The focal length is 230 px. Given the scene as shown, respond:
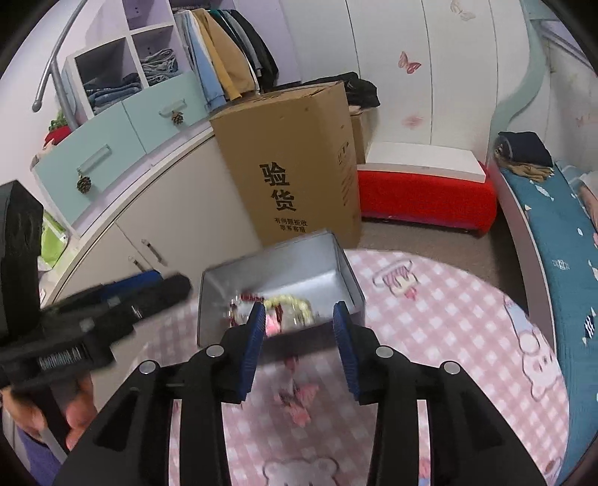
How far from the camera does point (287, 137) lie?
68.5 centimetres

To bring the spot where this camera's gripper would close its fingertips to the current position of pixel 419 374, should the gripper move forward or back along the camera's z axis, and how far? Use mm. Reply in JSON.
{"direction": "back", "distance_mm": 64}

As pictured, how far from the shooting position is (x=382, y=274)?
0.852 feet

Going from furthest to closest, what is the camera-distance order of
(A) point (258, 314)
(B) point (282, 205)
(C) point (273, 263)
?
(B) point (282, 205), (C) point (273, 263), (A) point (258, 314)

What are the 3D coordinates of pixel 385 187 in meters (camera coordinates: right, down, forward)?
(0.435, -0.318, 1.085)

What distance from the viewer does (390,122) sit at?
1.129m

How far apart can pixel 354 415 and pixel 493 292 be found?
0.207 meters

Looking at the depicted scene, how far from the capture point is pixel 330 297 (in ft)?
0.846

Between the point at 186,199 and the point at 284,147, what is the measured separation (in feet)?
1.297

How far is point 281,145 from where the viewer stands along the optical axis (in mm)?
720

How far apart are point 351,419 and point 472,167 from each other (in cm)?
124.3

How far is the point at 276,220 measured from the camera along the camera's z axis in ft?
3.380

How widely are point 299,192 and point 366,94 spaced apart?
24.57 inches

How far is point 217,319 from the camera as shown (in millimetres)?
227

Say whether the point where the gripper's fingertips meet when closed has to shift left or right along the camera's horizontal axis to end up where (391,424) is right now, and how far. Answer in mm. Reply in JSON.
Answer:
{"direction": "right", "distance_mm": 23}

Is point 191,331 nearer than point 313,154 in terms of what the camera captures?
Yes

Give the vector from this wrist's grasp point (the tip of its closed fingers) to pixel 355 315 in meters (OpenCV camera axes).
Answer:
(0.042, 0.014, 0.042)

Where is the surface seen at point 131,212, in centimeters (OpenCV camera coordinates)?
(-51.5, -11.5, 56.2)

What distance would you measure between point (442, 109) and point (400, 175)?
0.526 meters

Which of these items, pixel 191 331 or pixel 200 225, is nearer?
pixel 191 331

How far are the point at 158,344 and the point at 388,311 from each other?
11.78 inches

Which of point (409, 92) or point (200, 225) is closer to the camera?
point (200, 225)

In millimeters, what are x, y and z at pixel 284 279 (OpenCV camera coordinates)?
(-18, 34, 272)

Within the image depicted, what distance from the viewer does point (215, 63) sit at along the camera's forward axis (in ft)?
2.238

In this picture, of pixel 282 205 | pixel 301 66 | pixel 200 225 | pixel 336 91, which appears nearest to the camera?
pixel 336 91

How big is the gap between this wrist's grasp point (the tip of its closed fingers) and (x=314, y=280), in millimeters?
150

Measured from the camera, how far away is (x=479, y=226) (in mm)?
986
